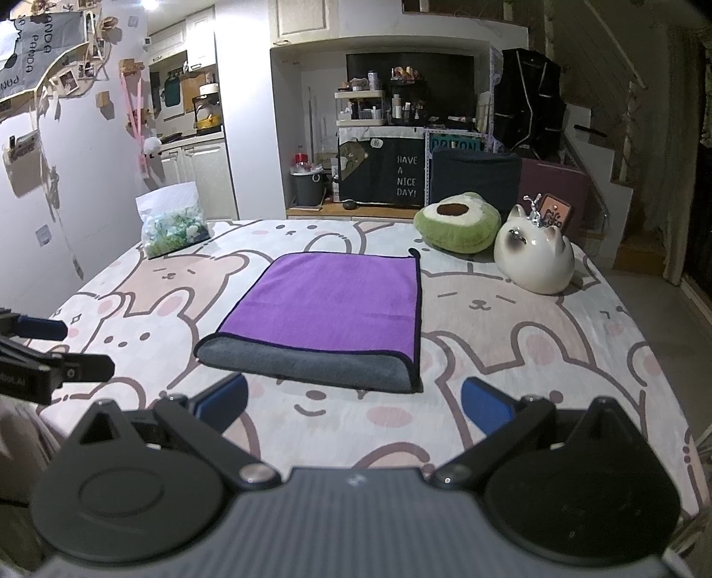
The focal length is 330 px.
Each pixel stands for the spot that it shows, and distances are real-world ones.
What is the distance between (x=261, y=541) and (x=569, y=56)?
2.473 m

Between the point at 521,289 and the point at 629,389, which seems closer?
the point at 629,389

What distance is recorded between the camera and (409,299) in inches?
20.29

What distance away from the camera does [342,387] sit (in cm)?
38.2

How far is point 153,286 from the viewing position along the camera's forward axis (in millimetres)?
600

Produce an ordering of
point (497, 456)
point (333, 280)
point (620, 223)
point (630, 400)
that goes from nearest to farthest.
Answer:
point (497, 456) → point (630, 400) → point (333, 280) → point (620, 223)

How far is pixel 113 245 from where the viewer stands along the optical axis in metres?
0.991

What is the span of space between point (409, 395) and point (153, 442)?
0.322 m

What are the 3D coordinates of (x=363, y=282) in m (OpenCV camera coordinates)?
(0.014, -0.034, 0.565)

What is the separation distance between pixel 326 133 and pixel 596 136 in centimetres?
205.3

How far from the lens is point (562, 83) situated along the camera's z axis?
1.449 metres

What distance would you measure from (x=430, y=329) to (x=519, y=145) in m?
1.865

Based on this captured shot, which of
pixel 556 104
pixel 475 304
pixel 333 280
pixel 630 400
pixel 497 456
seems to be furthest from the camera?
pixel 556 104

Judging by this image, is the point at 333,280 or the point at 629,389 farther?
the point at 333,280

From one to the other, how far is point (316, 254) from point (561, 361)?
483mm

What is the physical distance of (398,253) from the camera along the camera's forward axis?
0.654 metres

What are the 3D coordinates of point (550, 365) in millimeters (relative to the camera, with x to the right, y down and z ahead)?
(260, 85, 383)

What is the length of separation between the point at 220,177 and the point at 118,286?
2039mm

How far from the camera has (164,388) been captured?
37.8cm

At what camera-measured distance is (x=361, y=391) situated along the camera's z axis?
376 mm

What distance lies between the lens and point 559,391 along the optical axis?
346 millimetres

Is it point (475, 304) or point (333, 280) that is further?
point (333, 280)

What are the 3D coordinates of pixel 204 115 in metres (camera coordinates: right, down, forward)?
(-1.273, -1.566, 2.255)
